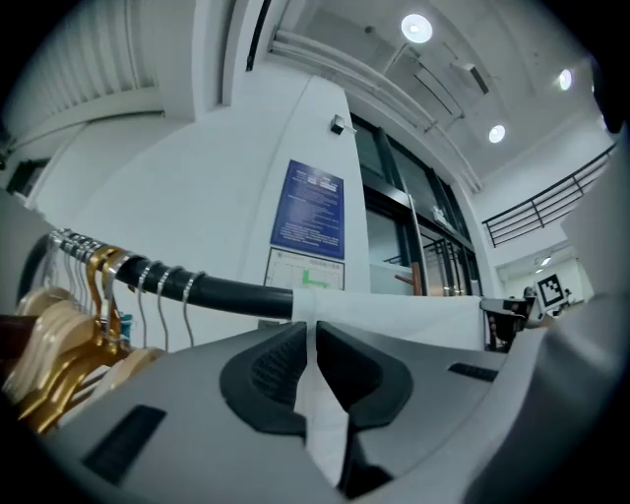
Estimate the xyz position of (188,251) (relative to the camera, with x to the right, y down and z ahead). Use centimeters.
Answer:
(-40.2, 1.0, 40.0)

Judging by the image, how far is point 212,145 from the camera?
1.796ft

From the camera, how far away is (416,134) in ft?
7.500

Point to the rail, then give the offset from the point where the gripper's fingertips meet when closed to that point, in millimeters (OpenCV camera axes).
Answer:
[228,292], offset (-70, -20, -10)

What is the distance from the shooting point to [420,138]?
232.4 cm

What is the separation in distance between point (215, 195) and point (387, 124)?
10.455 feet

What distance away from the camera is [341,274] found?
22.47 inches

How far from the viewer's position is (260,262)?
47.4 centimetres

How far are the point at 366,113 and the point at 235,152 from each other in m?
2.732

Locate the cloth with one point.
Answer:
[404, 310]

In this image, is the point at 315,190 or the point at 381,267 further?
the point at 381,267

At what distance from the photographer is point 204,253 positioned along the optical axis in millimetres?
417

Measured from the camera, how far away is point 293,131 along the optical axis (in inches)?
30.11

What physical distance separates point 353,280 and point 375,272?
63.5 centimetres

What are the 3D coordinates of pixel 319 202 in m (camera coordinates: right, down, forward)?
(0.026, -0.204, 0.642)

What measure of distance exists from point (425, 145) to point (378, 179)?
248.5 cm

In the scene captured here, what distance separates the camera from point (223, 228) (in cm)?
46.4

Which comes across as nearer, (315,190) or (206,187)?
(206,187)

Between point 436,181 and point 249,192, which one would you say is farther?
point 436,181
